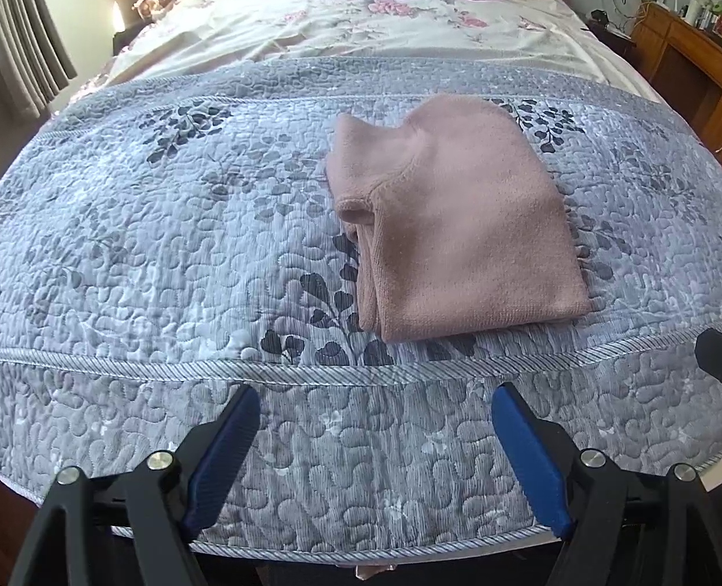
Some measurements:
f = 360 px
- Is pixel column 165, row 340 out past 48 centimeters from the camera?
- No
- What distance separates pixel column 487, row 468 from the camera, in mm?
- 254 millimeters
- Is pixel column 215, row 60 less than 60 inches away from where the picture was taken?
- Yes
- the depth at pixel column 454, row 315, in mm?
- 280 millimeters
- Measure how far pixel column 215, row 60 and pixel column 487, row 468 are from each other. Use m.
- 0.880 meters
